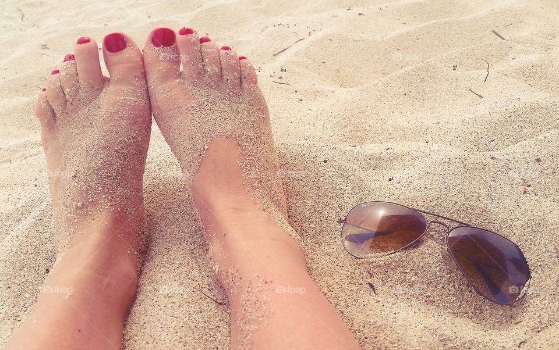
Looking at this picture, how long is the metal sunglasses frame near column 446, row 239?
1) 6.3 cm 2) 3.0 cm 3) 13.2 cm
3
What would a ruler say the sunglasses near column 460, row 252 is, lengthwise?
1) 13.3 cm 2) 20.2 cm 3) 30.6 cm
1
